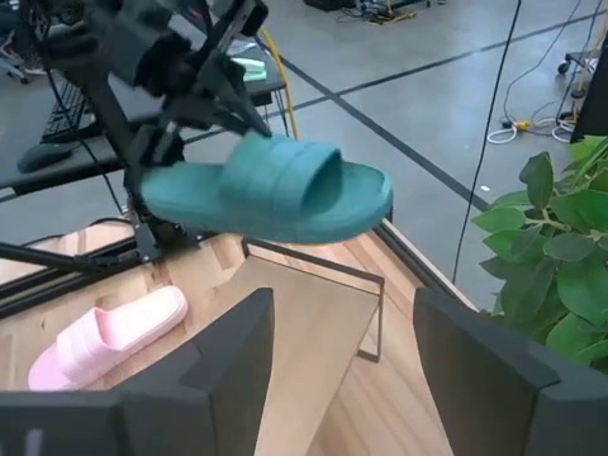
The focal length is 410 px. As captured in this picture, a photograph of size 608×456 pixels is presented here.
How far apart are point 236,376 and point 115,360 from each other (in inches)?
25.96

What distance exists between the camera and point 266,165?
1.082 feet

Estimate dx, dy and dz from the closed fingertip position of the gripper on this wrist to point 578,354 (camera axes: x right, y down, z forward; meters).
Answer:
(0.129, 0.046, 0.099)

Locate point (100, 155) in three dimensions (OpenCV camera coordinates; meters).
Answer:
(-0.518, -0.186, 1.056)

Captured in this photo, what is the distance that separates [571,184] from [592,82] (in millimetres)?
2532

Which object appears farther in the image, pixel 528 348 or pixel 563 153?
pixel 563 153

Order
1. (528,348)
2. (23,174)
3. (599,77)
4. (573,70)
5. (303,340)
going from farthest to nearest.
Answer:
(573,70), (599,77), (23,174), (303,340), (528,348)

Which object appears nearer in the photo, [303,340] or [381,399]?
[303,340]

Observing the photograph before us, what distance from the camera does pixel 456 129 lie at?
110.13 inches

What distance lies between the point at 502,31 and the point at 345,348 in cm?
464.6

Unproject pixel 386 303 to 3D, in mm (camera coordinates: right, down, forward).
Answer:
(138, 126, 682)

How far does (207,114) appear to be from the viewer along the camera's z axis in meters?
0.369

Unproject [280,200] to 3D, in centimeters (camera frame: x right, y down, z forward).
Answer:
(-1.8, -2.1, 31.7)

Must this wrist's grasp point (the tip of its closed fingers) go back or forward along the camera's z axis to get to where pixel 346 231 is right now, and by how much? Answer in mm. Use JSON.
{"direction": "forward", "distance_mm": 199}

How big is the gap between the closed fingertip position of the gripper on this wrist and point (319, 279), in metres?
0.439

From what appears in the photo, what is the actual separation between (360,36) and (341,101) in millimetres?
1611

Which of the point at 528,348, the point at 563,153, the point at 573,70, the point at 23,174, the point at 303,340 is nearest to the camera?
the point at 528,348

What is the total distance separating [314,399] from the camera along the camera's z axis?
42.5 cm

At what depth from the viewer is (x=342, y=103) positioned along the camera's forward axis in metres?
3.297

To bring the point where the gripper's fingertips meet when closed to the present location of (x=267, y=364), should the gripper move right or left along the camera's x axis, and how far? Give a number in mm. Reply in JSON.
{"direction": "left", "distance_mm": 21}

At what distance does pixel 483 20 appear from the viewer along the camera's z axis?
4.387 metres

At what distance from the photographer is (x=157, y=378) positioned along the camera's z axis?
60 millimetres

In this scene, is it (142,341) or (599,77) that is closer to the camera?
(142,341)

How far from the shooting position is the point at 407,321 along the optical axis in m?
0.651

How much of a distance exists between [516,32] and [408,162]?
95.15 inches

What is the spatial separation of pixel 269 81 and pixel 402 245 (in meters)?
0.580

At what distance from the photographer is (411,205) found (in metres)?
2.264
